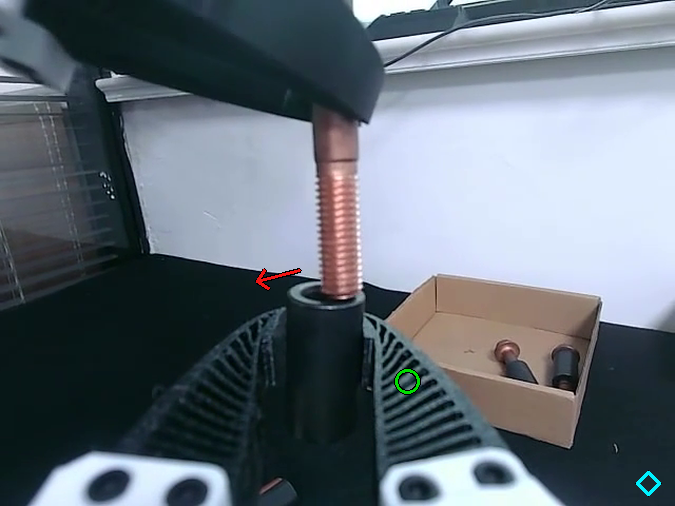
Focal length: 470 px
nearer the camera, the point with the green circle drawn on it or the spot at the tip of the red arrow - the point with the green circle drawn on it
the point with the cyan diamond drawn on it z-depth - 27.4 cm
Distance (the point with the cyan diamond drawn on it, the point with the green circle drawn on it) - 26.1 cm
